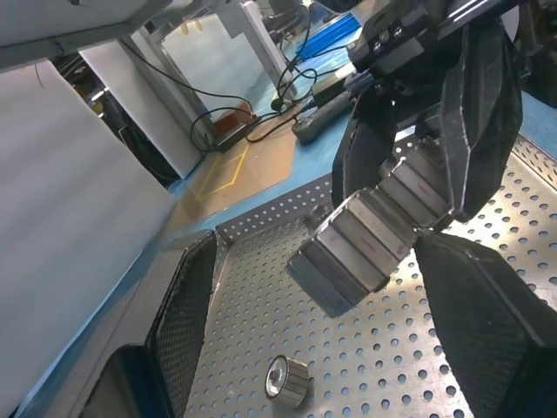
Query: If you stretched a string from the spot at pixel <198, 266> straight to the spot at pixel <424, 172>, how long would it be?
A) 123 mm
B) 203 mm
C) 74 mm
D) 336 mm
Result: C
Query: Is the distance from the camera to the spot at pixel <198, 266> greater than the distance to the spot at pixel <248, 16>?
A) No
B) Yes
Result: A
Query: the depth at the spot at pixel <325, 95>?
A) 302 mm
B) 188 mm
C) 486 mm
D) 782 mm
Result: D
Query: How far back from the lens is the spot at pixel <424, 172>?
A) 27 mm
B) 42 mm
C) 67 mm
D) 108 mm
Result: D
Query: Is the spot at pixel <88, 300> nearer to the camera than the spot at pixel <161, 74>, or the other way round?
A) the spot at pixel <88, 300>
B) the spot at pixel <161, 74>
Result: A
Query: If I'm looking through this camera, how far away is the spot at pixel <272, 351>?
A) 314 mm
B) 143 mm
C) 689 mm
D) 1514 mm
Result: A
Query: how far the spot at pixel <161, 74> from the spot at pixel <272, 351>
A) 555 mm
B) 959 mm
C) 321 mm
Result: B
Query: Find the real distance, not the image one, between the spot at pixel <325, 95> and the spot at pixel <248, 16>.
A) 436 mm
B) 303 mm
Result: B
